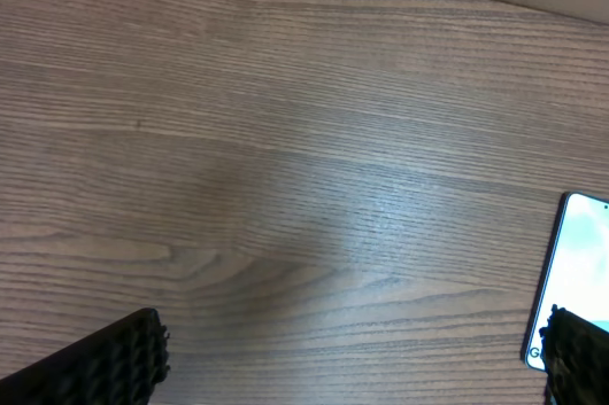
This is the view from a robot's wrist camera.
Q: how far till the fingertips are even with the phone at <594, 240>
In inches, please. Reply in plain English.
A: The approach depth from the fingertips to the phone at <594, 240> is about 8 inches.
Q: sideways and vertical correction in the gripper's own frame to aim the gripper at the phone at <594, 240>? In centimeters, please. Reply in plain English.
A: To center the phone at <594, 240> on the tool axis, the gripper moves 22 centimeters to the right and 10 centimeters down.
